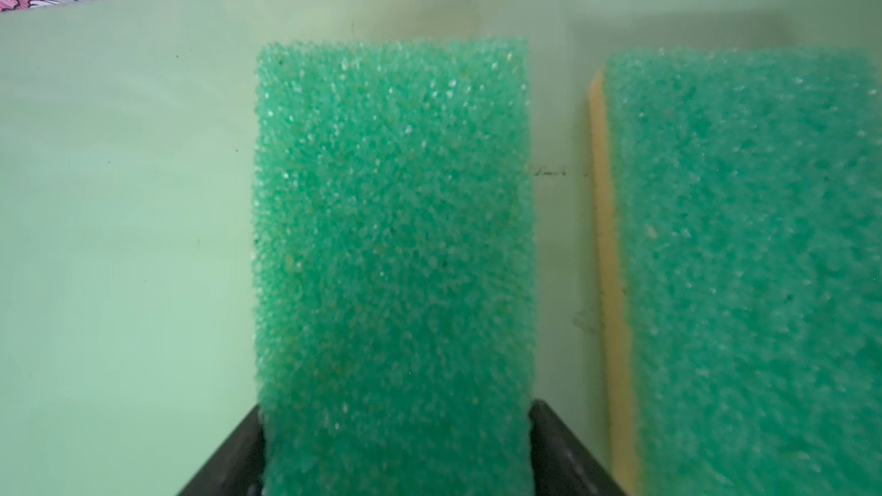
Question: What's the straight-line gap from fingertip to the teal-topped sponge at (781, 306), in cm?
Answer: About 9.6 cm.

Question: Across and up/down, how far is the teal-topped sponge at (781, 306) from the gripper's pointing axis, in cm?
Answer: Right by 9.1 cm, up by 2.7 cm.

